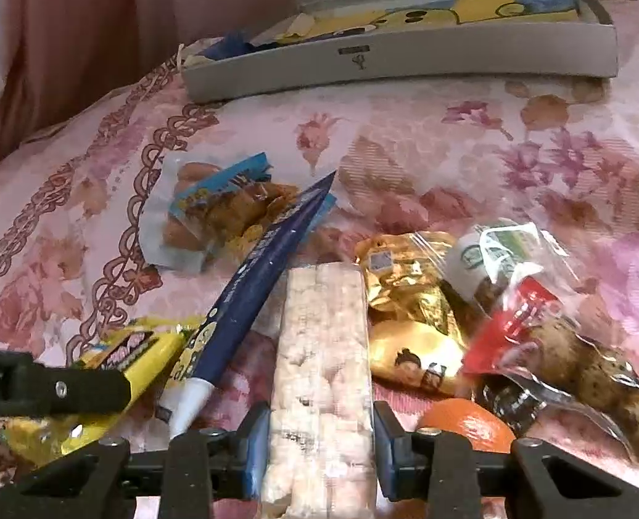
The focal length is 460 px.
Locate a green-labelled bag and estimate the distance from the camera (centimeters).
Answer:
[494, 253], 21.3 centimeters

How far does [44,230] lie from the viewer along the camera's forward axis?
0.353m

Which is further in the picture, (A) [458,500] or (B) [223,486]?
(B) [223,486]

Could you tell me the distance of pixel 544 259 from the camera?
21.7cm

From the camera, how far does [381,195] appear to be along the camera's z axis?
10.87 inches

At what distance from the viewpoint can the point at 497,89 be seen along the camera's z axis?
0.279 metres

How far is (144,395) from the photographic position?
212 mm

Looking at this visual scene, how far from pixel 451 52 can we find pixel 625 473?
0.868ft

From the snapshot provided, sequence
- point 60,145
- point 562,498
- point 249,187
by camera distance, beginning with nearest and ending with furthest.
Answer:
point 562,498 < point 249,187 < point 60,145

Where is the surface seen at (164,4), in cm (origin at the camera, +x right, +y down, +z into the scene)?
(-21.7, -36.5, 55.6)

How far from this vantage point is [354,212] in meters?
0.278

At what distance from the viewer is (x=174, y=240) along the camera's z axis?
0.291 meters

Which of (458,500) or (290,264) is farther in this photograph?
(290,264)

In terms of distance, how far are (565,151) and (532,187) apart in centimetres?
3.3

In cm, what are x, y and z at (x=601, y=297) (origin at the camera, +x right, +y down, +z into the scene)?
(14.7, 1.7, 20.8)

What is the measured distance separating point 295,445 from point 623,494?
0.265ft

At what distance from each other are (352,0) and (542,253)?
43.6cm

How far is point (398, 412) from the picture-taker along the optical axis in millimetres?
183
